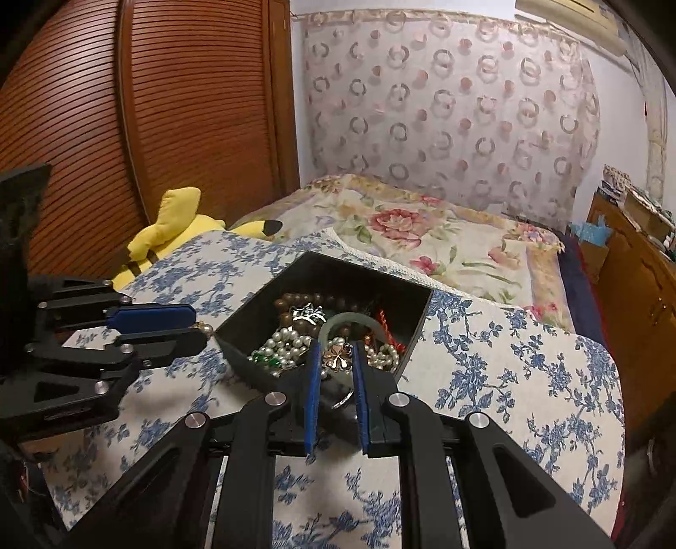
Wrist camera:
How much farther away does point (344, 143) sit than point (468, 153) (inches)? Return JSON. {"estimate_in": 15.4}
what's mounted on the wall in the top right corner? an air conditioner
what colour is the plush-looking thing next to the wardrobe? It's mostly yellow, with some black.
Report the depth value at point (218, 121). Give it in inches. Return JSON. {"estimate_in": 31.8}
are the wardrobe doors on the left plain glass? no, they're brown with horizontal slats
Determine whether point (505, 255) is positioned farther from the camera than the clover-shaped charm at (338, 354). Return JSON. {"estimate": true}
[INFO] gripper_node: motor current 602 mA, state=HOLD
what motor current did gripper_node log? It logged a motor current of 602 mA.
